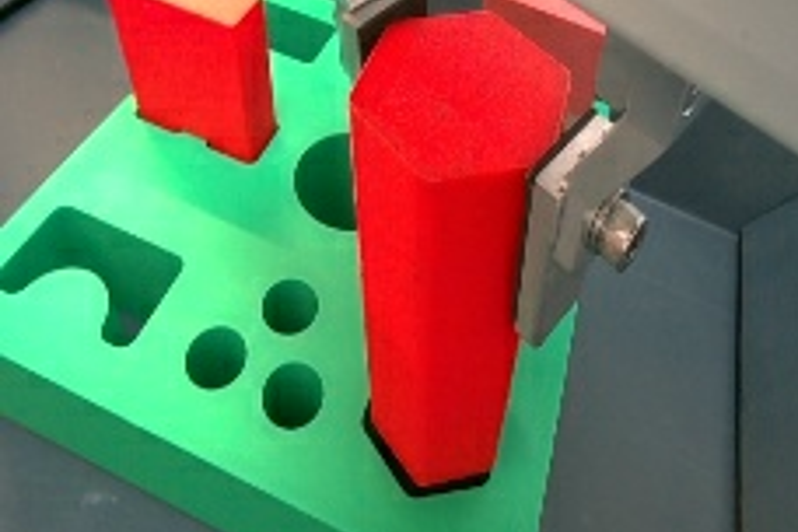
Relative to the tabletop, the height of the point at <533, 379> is 1.9 inches.
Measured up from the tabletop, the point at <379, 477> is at 2.0 inches.
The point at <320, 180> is 1.2 inches above the tabletop.
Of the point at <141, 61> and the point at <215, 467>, the point at <215, 467> is lower.
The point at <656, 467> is 0.0 inches above the tabletop.
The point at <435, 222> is 5.5 inches above the tabletop.
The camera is 8.7 inches above the tabletop.
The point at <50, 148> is 0.0 inches above the tabletop.
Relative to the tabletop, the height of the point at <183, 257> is 1.9 inches.
